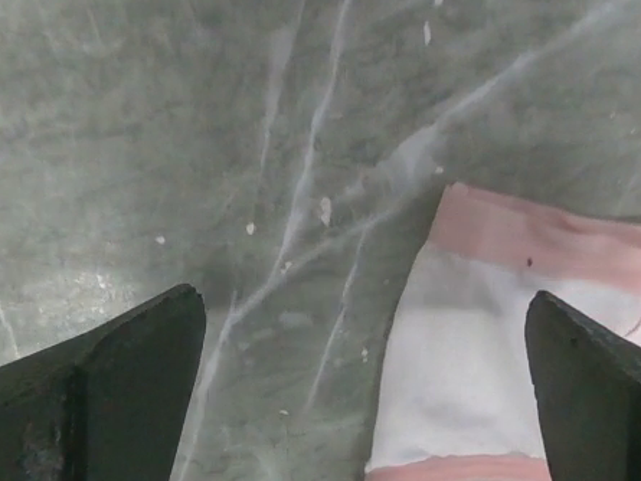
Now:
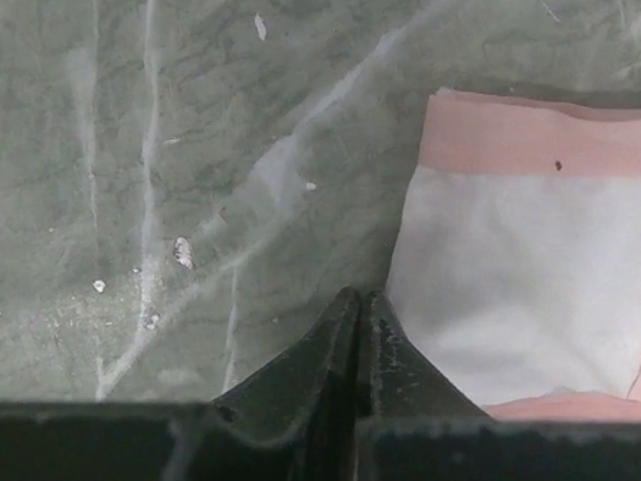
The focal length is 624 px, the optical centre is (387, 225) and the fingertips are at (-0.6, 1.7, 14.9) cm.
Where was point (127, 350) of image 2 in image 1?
[259, 289]
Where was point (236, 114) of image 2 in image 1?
[393, 101]
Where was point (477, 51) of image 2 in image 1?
[590, 79]
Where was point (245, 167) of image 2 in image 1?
[391, 146]
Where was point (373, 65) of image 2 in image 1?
[508, 78]
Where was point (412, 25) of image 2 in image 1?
[544, 50]
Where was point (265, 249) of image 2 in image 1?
[391, 218]
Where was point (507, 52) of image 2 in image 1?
[613, 84]
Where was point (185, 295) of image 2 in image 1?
[317, 248]
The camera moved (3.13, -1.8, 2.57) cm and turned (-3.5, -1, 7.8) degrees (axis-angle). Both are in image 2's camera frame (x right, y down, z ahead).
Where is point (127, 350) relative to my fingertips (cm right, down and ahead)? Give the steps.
Same point in image 1: (259, 289)
Lens distortion: small
Corrected for the turn = (259, 289) rotated by (3.5, 1, -7.8) degrees = (278, 267)
Parallax in x = 278 − 127 = 151 px
Pixels from centre = 278 − 387 = -109 px
Depth = (focal length × move right − pixels from centre × move ahead) ÷ parallax = (624 × 3.13 − (-109) × 2.57) ÷ 151 = (1953.12 − (-280.13)) ÷ 151 = 2233.25 ÷ 151 = 14.8 cm
Right of the camera = (x − centre x) × depth ÷ focal length = (127 − 387) × 14.8 ÷ 624 = -6.2 cm
Down from the camera = (y − centre y) × depth ÷ focal length = (350 − 225) × 14.8 ÷ 624 = 3.0 cm
From the fingertips = (right, down, depth) − fingertips = (-6.2, 3.0, 14.8) − (-0.6, 1.7, 14.9) = (-5.6, 1.3, -0.1) cm
Between the fingers? no
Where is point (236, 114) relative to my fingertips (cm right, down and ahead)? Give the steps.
Same point in image 1: (393, 101)
Lens distortion: small
Corrected for the turn = (393, 101) rotated by (3.5, 1, -7.8) degrees = (384, 61)
Parallax in x = 384 − 236 = 148 px
Pixels from centre = 384 − 387 = -3 px
Depth = (focal length × move right − pixels from centre × move ahead) ÷ parallax = (624 × 3.13 − (-3) × 2.57) ÷ 148 = (1953.12 − (-7.71)) ÷ 148 = 1960.83 ÷ 148 = 13.2 cm
Right of the camera = (x − centre x) × depth ÷ focal length = (236 − 387) × 13.2 ÷ 624 = -3.2 cm
Down from the camera = (y − centre y) × depth ÷ focal length = (114 − 225) × 13.2 ÷ 624 = -2.3 cm
From the fingertips = (right, down, depth) − fingertips = (-3.2, -2.3, 13.2) − (-0.6, 1.7, 14.9) = (-2.6, -4.0, -1.7) cm
Between the fingers? no
